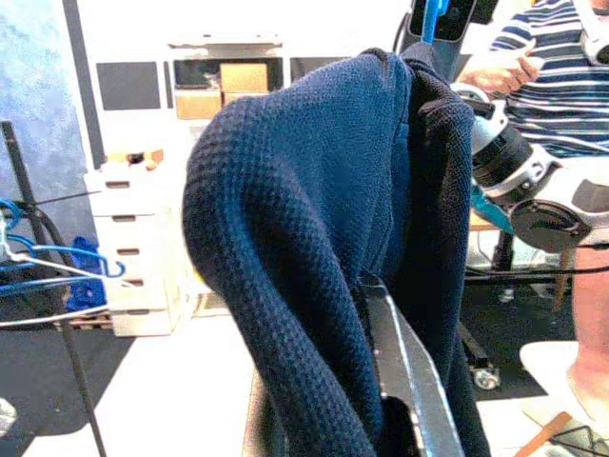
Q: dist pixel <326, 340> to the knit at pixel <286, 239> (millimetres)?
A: 18 mm
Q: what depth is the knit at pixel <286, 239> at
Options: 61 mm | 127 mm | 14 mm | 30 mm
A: 61 mm
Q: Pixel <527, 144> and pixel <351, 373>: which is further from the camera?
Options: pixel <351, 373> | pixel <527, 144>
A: pixel <527, 144>
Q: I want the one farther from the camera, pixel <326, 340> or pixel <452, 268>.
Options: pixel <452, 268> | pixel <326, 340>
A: pixel <452, 268>
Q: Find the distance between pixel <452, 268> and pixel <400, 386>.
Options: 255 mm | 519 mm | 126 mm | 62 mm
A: 62 mm
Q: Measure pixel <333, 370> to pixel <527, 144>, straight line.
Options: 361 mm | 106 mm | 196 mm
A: 361 mm
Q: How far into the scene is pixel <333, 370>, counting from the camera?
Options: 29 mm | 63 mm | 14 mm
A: 63 mm
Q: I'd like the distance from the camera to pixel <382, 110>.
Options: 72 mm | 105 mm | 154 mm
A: 105 mm
